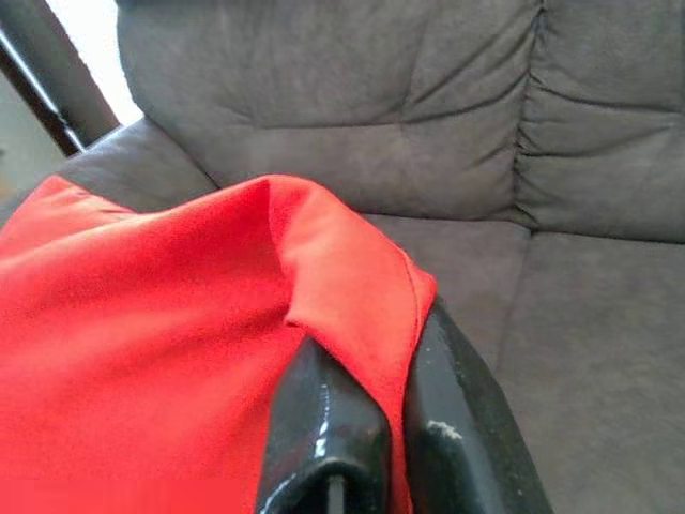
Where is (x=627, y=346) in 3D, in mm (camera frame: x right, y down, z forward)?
(245, 79, 366)

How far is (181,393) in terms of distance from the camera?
0.372 ft

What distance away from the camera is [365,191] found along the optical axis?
609 millimetres

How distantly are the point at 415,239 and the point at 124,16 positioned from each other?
62.2 cm

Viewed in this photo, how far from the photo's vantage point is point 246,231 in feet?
0.32

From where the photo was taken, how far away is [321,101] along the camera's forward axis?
23.22 inches

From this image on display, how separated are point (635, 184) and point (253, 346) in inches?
19.79

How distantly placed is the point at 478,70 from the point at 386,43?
116mm

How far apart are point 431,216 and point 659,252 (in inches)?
10.23

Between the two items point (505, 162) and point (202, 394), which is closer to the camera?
point (202, 394)

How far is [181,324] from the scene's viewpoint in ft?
0.38

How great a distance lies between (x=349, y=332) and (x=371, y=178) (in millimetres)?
547

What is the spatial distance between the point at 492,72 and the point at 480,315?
0.28m

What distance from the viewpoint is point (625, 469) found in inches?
11.42

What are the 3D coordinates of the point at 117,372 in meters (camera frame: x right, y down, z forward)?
(-0.062, 0.033, 0.120)

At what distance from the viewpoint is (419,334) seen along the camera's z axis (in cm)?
6.8

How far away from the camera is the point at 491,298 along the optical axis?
0.46 meters

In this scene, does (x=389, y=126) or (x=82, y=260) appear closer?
(x=82, y=260)

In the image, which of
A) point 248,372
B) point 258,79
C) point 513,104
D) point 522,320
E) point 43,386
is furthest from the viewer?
point 258,79

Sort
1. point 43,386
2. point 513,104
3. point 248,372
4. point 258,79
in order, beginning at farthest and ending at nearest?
point 258,79 > point 513,104 > point 43,386 > point 248,372

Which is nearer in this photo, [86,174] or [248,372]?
[248,372]

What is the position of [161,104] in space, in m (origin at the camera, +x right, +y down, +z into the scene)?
(-0.303, -0.253, 0.725)

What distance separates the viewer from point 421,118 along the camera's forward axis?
21.75 inches
